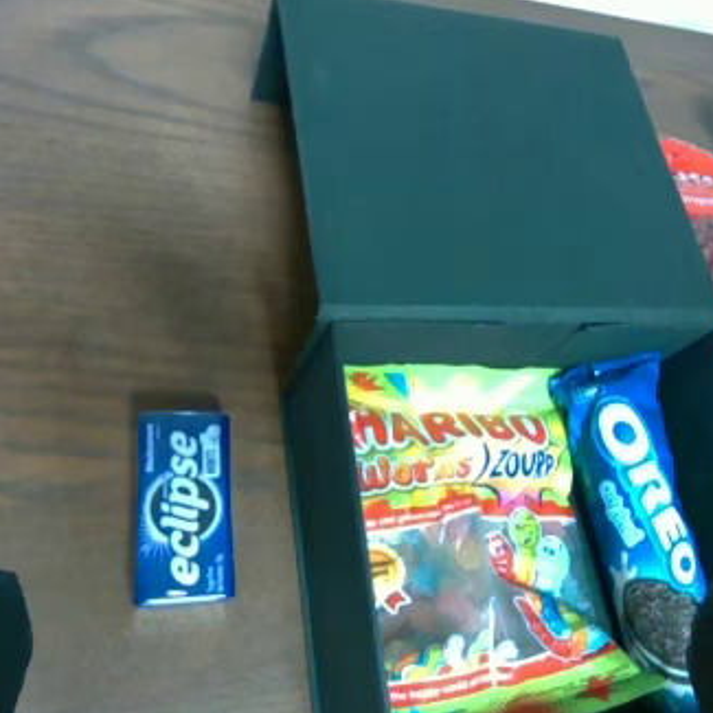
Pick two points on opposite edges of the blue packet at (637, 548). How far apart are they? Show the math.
Physical span ≈ 4.0 cm
Edge pixels: (601, 556), (689, 537)
Span in the image = √((689 - 601)² + (556 - 537)²) = 90 px
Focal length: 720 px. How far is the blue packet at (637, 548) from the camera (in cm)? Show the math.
Depth = focal length × physical span / span in the image = 720 × 4.0 / 90 = 32.0 cm
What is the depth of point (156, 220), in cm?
36.0
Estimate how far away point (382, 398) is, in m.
0.327
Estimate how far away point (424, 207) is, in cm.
30.8
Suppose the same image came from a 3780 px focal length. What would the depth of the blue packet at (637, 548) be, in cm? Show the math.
Depth = focal length × physical span / span in the image = 3780 × 4.0 / 90 = 168.0 cm
